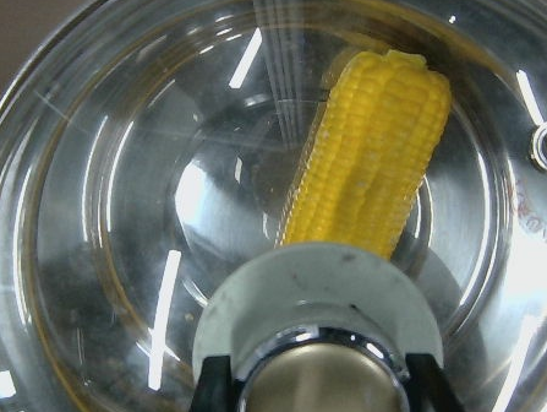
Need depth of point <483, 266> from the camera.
26.3 cm
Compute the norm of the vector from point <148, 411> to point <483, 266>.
16.3 cm
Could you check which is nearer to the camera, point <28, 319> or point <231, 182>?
point <28, 319>
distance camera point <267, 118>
27.5 cm
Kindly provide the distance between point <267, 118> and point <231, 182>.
3.8 cm
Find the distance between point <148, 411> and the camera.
25.2 cm
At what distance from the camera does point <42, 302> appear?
22.2 cm
